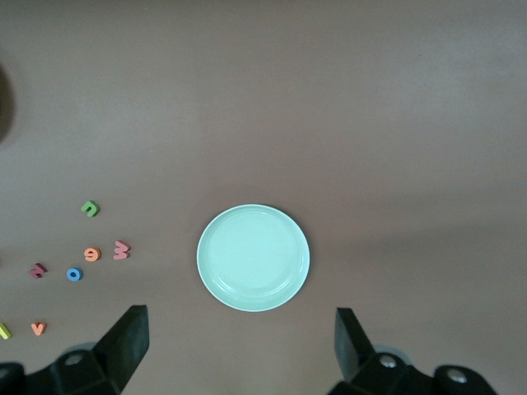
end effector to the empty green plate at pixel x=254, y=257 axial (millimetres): 404
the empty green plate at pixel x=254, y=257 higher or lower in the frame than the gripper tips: higher
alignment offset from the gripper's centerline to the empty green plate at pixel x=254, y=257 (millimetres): 6 to the left, 94 down
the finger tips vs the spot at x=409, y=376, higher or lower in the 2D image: higher
